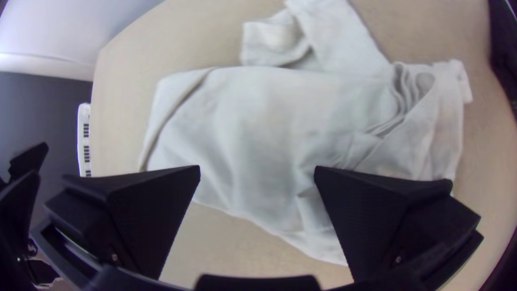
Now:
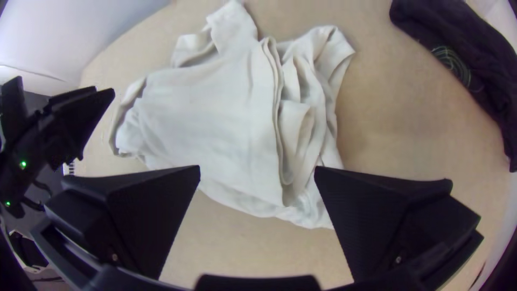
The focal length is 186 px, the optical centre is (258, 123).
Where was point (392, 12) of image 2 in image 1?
[497, 57]
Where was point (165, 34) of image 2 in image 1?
[215, 15]
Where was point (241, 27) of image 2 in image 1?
[345, 26]
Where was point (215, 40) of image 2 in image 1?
[312, 39]
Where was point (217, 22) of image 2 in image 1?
[309, 12]
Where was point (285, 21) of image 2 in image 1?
[399, 32]
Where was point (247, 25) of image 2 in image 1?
[354, 23]
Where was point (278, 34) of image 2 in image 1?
[393, 48]
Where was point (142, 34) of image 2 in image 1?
[178, 12]
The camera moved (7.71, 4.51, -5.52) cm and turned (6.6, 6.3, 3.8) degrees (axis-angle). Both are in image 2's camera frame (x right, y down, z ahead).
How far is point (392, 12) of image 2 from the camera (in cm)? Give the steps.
Match in image 1: (497, 57)
Lens distortion: too large to triangulate
Estimated depth: about 12.9 cm
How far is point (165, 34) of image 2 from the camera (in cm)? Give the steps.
Match in image 1: (215, 15)
Lens distortion: too large to triangulate
Estimated depth: about 27.0 cm
